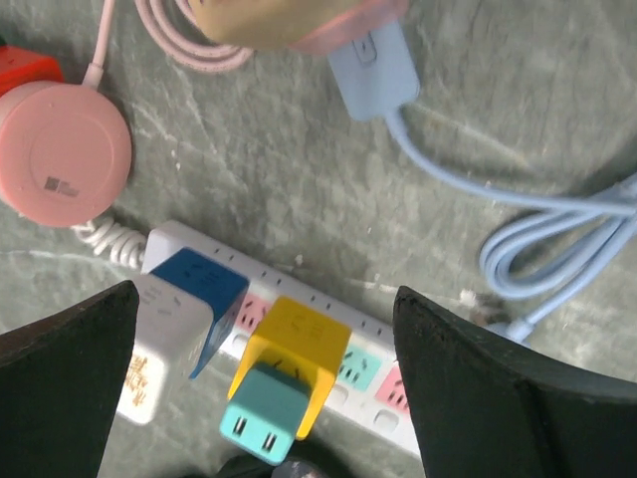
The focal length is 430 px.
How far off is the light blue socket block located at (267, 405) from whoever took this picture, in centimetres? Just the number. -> 23.6
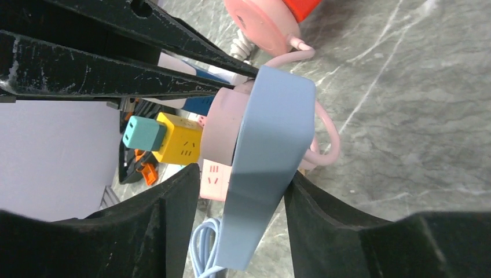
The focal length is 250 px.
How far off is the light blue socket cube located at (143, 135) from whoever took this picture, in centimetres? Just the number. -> 34.0
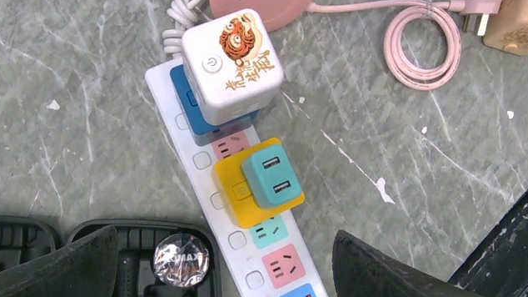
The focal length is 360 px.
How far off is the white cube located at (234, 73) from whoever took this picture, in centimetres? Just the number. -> 23.4
